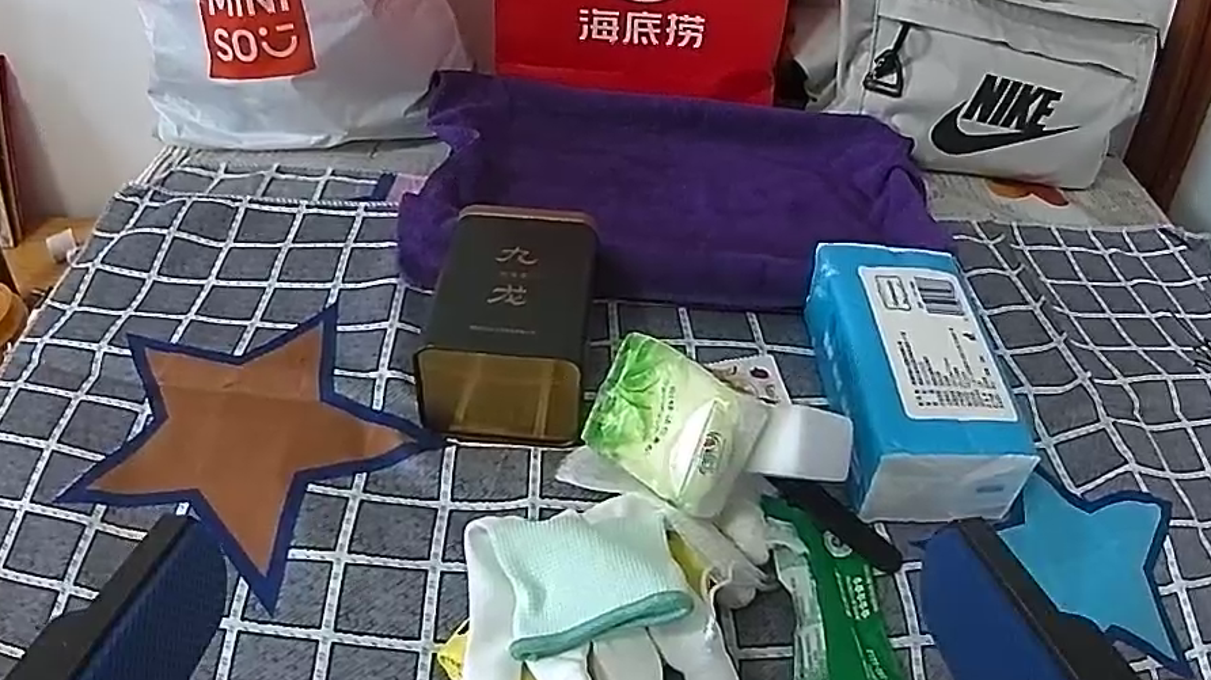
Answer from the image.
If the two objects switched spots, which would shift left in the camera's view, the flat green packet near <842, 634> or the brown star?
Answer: the flat green packet
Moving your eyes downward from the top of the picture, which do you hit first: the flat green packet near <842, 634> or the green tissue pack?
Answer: the green tissue pack
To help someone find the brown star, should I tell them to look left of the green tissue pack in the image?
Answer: yes
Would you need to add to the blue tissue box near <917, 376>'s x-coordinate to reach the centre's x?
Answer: no
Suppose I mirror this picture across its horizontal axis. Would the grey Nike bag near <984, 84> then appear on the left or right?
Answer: right
